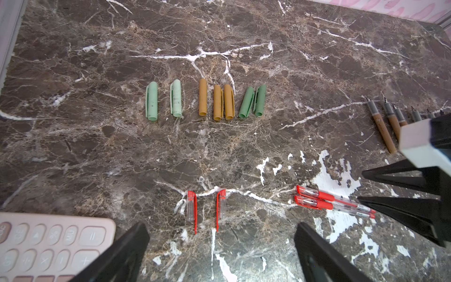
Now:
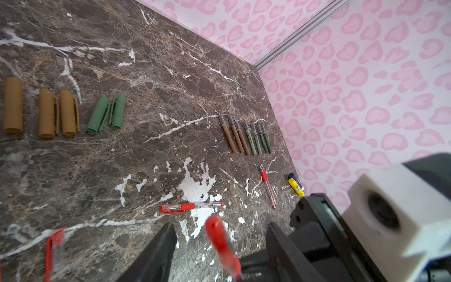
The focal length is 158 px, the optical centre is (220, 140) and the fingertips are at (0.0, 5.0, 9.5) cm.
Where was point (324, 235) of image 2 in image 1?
out of view
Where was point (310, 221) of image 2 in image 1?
out of view
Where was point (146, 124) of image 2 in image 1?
[281, 112]
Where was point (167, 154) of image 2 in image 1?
[301, 143]
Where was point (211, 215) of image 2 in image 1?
[352, 226]
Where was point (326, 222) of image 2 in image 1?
out of view
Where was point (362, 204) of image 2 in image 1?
out of view
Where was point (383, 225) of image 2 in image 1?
out of view
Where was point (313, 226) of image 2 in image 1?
out of view
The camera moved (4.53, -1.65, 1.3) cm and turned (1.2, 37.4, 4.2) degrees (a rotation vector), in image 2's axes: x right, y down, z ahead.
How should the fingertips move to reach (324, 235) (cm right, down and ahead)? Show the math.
Same point in image 1: out of view, so can't triangulate
Depth ≈ 13.0 cm
Right of the camera ≈ 8.6 cm
Down from the camera ≈ 7.3 cm
From the fingertips = (right, down, depth) - fingertips = (8.6, 7.3, 13.0) - (0.0, 5.0, 9.5) = (8.6, 2.3, 3.5) cm
Would the fingertips close on that exact spot? no
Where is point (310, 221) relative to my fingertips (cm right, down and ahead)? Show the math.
Same point in image 1: out of view, so can't triangulate
Depth ≈ 14.0 cm
Right of the camera ≈ 8.0 cm
Down from the camera ≈ 6.8 cm
From the fingertips = (right, down, depth) - fingertips = (8.0, 6.8, 14.0) - (0.0, 5.0, 9.5) = (8.0, 1.8, 4.5) cm
Would the fingertips close on that exact spot? no
